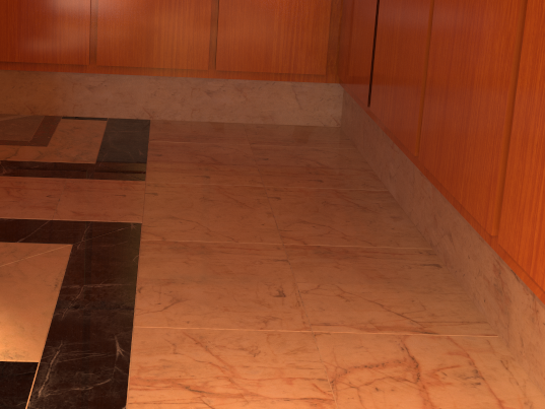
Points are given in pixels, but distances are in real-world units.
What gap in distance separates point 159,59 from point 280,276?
2.07 metres

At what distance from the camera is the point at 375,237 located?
334 centimetres

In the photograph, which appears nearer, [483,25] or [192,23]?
[483,25]

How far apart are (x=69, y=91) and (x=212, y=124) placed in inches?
30.9

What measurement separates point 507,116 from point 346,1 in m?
2.26

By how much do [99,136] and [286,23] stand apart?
115 cm

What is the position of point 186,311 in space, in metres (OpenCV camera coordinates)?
(-0.25, 0.31, 2.65)

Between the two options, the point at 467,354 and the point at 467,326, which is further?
the point at 467,326

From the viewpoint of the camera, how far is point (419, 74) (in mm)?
3275

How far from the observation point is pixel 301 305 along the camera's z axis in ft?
9.01

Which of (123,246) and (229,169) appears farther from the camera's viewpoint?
(229,169)

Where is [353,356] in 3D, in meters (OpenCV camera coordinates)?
(0.21, 0.40, 2.48)

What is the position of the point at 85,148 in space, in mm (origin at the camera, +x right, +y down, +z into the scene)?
(-876, -259, 4178)

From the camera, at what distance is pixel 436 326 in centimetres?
269

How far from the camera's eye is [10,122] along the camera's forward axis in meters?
4.54

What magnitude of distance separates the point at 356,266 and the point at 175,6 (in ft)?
6.86

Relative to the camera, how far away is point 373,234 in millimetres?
3369

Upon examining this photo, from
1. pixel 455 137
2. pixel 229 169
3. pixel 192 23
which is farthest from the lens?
pixel 192 23

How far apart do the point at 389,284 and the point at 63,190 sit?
140 cm

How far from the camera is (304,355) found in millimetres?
2459

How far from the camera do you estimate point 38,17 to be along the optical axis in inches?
178

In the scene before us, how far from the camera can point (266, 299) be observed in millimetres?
2766

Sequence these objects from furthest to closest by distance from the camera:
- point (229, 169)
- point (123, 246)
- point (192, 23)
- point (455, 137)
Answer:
point (192, 23) > point (229, 169) > point (123, 246) > point (455, 137)
